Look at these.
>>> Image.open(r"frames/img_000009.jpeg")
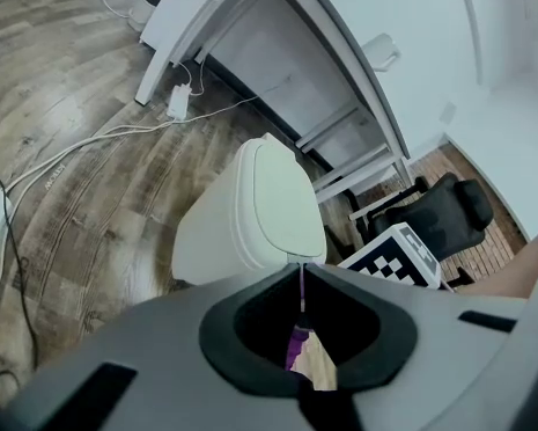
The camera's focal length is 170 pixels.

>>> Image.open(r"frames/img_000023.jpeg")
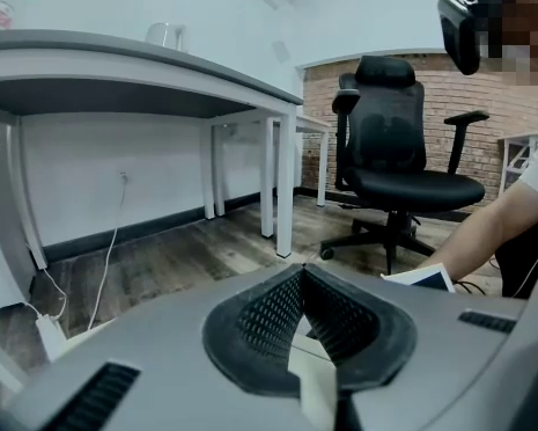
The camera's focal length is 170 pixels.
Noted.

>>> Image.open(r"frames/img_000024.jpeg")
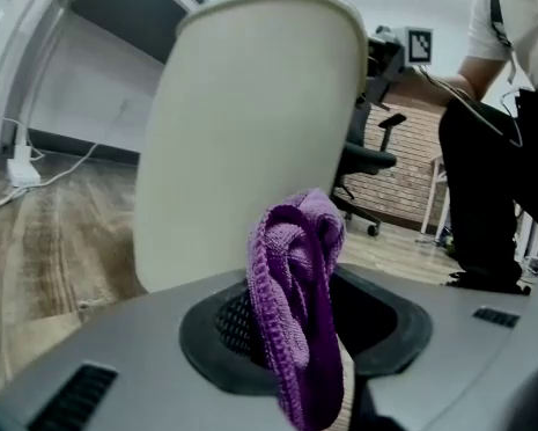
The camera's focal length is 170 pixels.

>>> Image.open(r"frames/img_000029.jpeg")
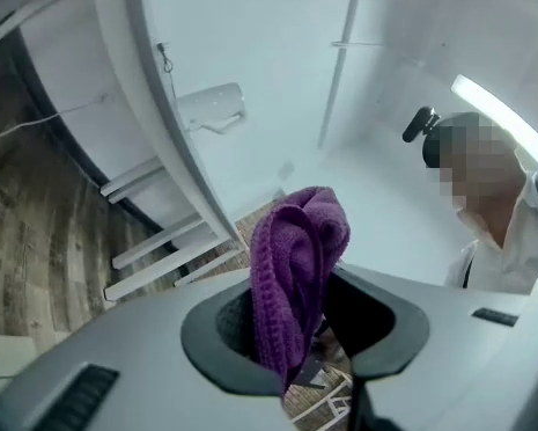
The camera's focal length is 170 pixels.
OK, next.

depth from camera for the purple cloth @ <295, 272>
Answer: 9.1 cm
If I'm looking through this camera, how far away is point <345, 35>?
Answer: 88.1 cm
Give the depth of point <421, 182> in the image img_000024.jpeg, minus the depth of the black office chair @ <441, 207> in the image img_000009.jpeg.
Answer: 52.3 cm
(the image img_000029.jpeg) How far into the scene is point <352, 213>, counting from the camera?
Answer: 187.9 cm
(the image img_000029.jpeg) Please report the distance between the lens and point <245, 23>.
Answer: 63.1 cm
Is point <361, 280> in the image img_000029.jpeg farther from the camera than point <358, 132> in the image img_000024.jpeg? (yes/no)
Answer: no
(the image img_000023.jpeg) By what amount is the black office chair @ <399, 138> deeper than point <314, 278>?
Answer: 59.5 cm
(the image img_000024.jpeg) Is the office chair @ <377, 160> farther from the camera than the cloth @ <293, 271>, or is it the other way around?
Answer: the office chair
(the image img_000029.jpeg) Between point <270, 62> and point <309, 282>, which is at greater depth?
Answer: point <270, 62>
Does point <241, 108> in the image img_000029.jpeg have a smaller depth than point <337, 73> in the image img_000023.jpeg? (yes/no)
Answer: yes
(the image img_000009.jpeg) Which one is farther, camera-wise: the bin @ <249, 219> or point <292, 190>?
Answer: point <292, 190>
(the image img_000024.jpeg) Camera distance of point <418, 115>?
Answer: 121.2 cm
